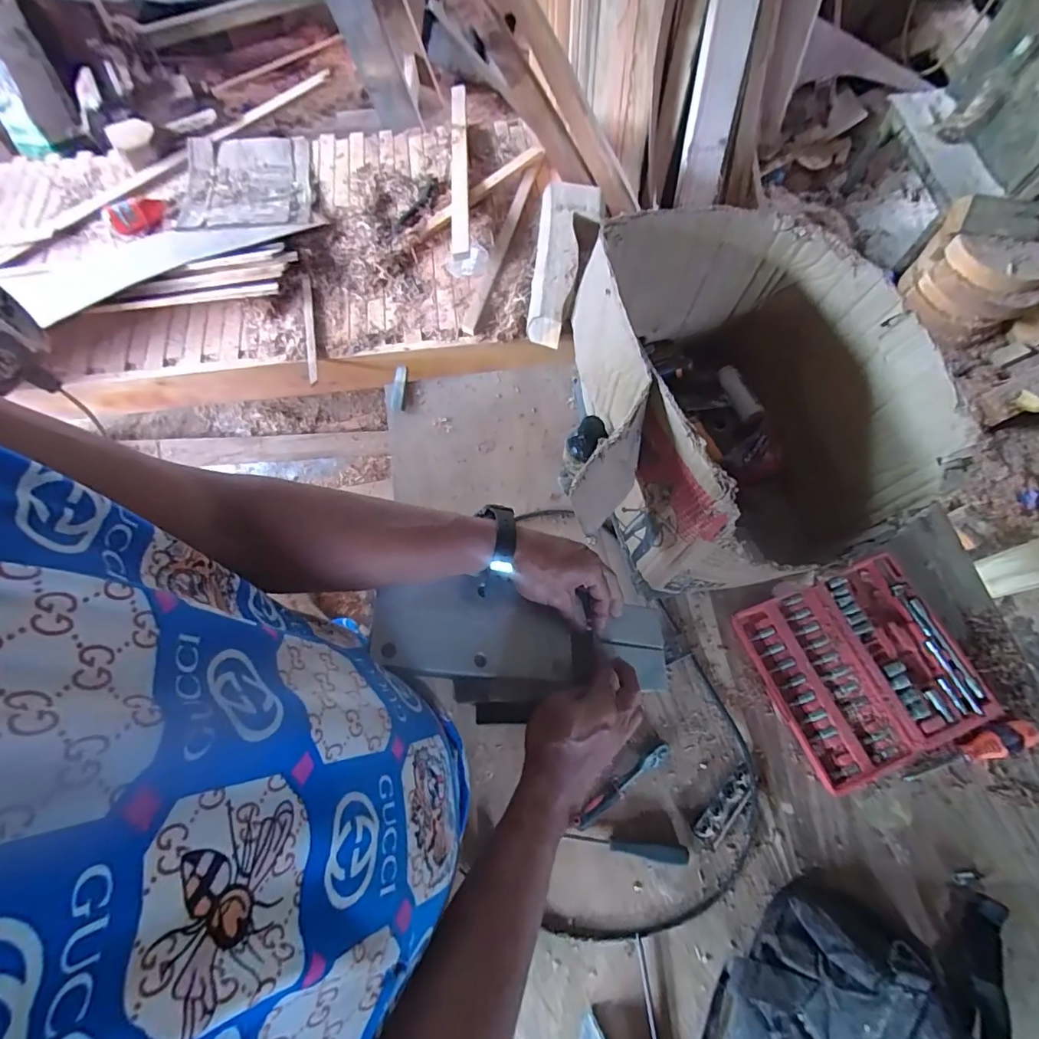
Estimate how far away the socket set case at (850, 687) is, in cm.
65.3
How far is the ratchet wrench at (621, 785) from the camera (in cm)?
60.0
